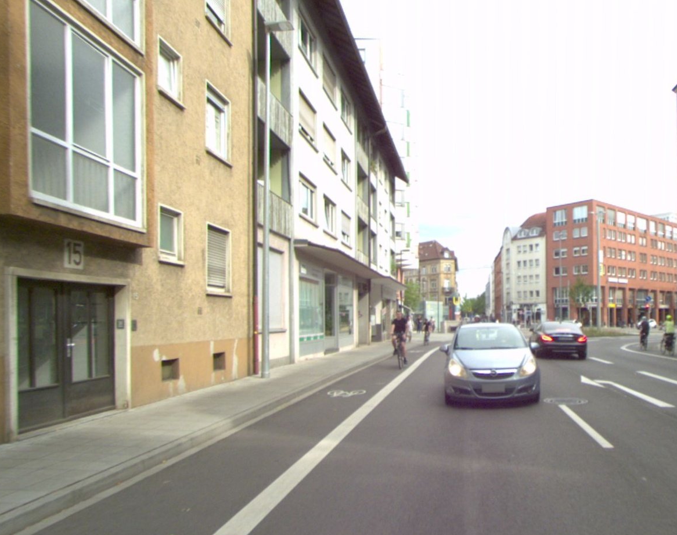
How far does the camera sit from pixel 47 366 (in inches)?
312

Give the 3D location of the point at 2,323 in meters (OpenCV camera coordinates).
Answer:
(-3.64, 0.69, 7.02)

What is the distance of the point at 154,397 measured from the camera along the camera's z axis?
9851 mm

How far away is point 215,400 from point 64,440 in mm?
3397

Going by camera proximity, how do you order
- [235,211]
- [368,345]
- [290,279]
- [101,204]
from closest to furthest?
1. [101,204]
2. [235,211]
3. [290,279]
4. [368,345]

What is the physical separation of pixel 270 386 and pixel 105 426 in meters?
4.61

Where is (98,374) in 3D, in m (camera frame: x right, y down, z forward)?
(-3.53, 1.70, 9.12)

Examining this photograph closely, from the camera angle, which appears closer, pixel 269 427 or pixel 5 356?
pixel 5 356

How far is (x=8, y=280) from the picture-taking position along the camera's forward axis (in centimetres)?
722

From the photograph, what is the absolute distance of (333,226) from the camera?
2347cm

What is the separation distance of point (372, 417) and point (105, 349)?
165 inches

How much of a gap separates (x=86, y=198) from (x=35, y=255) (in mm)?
1230

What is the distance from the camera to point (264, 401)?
34.6 ft

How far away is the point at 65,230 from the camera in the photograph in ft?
25.3

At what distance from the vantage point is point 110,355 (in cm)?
902

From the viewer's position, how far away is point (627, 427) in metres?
7.00

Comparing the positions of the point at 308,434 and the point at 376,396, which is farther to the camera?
the point at 376,396

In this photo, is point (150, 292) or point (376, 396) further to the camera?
point (376, 396)

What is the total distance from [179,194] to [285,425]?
4899 mm

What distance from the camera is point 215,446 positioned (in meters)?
7.54

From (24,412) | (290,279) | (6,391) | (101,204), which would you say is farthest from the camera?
(290,279)

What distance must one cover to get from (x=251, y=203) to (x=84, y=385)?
640 cm

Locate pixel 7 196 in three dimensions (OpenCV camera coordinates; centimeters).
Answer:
(-347, -72, 693)
